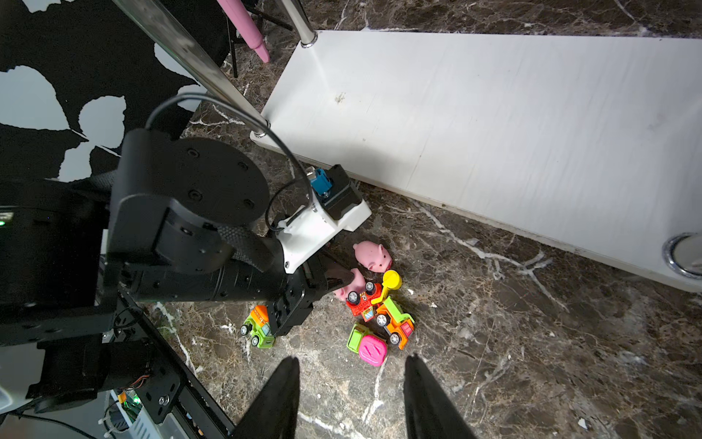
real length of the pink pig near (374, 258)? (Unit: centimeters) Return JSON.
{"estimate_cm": 4.7}
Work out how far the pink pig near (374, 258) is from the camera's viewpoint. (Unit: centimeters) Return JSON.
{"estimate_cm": 30.1}
